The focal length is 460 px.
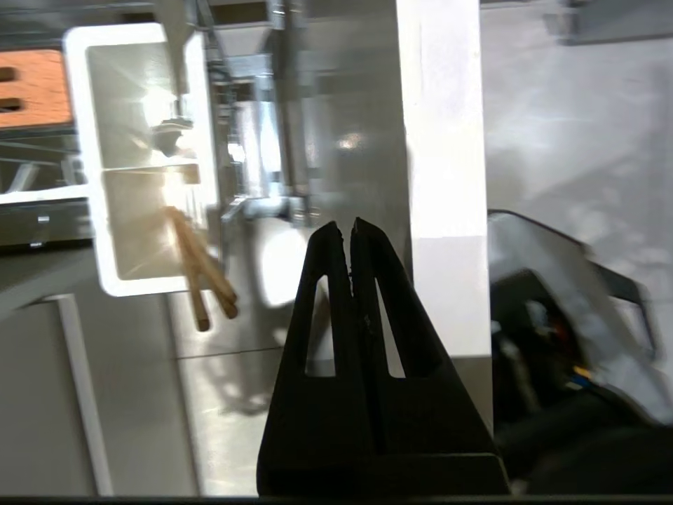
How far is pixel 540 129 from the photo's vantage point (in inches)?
37.09

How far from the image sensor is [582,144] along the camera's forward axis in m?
0.954

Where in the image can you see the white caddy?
[140,161]

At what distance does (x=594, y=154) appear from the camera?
961 mm

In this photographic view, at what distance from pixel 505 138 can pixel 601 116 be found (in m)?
0.198

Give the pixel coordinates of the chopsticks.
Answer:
(205, 269)

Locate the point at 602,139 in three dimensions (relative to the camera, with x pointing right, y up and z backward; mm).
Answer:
(536, 227, -956)

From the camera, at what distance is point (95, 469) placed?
1.435 feet

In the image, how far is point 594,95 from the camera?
942 millimetres

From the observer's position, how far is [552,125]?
3.093 ft

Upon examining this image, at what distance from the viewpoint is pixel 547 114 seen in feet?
3.088

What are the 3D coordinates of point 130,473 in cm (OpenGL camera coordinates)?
(-23.6, -25.2, -49.8)

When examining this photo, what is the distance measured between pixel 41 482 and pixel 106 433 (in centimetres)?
10.8

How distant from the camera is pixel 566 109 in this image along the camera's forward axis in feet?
3.091
